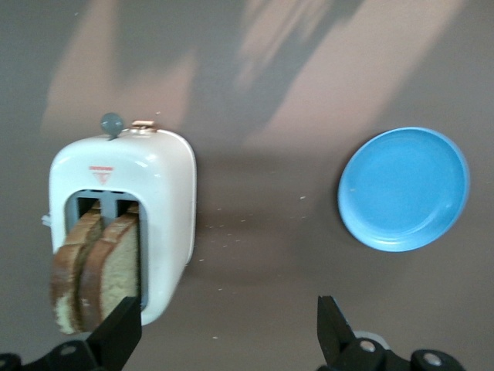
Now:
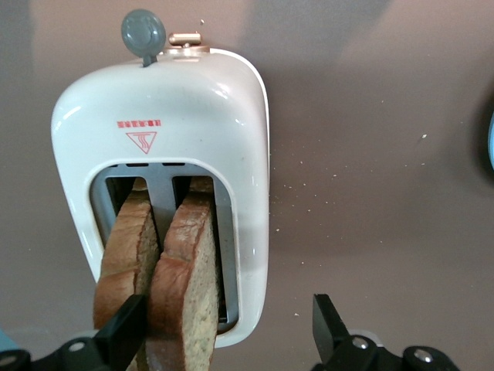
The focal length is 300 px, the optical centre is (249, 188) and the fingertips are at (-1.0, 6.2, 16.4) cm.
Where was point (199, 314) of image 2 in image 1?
[116, 280]
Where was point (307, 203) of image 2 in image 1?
[223, 240]
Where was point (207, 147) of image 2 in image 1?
[137, 184]
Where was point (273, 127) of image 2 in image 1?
[200, 183]
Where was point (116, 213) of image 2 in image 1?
[79, 218]
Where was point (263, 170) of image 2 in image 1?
[172, 202]
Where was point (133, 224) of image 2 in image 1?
[87, 223]
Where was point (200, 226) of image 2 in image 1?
[125, 227]
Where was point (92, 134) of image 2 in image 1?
[74, 172]
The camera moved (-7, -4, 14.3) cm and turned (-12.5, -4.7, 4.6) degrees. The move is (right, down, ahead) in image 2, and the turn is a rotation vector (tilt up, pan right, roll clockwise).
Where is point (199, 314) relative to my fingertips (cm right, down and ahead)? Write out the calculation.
Same point in image 1: (116, 280)
Lens distortion: small
Corrected for the turn = (116, 280) rotated by (12.5, 4.7, -4.6) degrees = (154, 219)
Parallax in y = 219 - 314 = -95 px
Pixels from centre = 219 - 188 = 31 px
Depth = (focal length * move down - pixels from centre * move ahead) / parallax = (300 * (-4) - 31 * 14.3) / (-95) = (-1200 - 443.3) / (-95) = -1643.3 / (-95) = 17.3 cm
Right of the camera = (x - centre x) * depth / focal length = (199 - 249) * 17.3 / 300 = -2.9 cm
Down from the camera = (y - centre y) * depth / focal length = (314 - 188) * 17.3 / 300 = 7.3 cm
Offset = (right, down, depth) - fingertips = (-2.9, 7.3, 17.3) - (-1.0, 6.2, 16.4) = (-1.9, 1.1, 0.9) cm
Is that point where the fingertips would close? maybe
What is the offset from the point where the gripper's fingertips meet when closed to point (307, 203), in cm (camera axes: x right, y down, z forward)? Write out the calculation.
Same point in image 1: (223, 240)
Lens distortion: small
Corrected for the turn = (223, 240) rotated by (12.5, 4.7, -4.6) degrees = (250, 175)
Parallax in x = 250 - 307 = -57 px
Pixels from centre = 250 - 249 = 1 px
Depth = (focal length * move right - pixels from centre * move ahead) / parallax = (300 * (-7) - 1 * 14.3) / (-57) = (-2100 - 14.3) / (-57) = -2114.3 / (-57) = 37.1 cm
Right of the camera = (x - centre x) * depth / focal length = (307 - 249) * 37.1 / 300 = 7.2 cm
Down from the camera = (y - centre y) * depth / focal length = (203 - 188) * 37.1 / 300 = 1.9 cm
Offset = (right, down, depth) - fingertips = (7.2, 1.9, 37.1) - (-1.0, 6.2, 16.4) = (8.2, -4.3, 20.7) cm
Is that point where the fingertips would close? no
